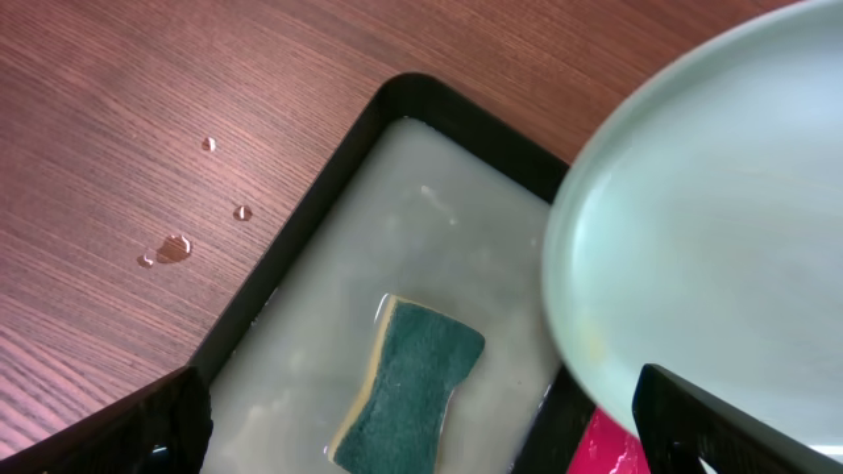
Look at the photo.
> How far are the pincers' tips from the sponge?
~5.2 inches
